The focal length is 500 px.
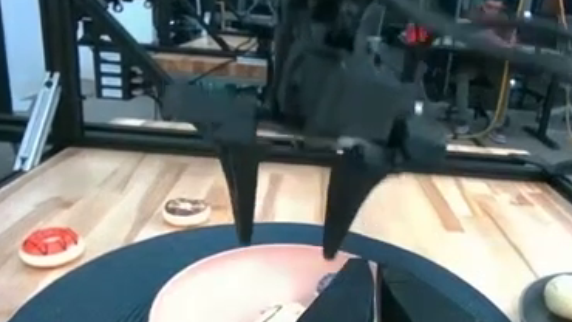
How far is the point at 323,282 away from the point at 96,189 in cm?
34.5

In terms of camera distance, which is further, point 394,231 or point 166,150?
point 166,150

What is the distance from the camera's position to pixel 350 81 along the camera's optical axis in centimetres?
27.0

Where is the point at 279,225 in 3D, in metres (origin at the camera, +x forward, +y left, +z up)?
(0.554, 0.006, -0.071)

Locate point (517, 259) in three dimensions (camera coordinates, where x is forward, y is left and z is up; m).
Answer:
(0.503, -0.244, -0.103)

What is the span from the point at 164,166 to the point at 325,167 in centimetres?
23.1

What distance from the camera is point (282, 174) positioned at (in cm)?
72.0

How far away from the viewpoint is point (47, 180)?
2.147 ft

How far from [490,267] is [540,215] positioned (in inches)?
7.25

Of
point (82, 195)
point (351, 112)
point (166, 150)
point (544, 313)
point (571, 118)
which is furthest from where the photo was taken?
point (571, 118)

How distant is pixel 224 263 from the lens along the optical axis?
41.7cm

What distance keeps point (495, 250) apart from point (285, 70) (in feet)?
1.14

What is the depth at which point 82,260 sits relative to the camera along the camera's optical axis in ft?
1.54

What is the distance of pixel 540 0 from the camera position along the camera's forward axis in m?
3.63

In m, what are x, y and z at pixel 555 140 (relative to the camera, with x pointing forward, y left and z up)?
(4.063, -2.281, 0.181)

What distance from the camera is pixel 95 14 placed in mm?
771

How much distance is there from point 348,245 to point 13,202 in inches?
14.82

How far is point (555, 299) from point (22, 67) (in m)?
3.78

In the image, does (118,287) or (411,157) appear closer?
(411,157)

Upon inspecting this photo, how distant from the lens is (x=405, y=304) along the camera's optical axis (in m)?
0.08

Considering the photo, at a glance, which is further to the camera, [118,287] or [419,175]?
[419,175]

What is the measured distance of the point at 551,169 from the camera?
762mm

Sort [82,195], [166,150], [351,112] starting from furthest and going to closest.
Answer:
[166,150] > [82,195] > [351,112]
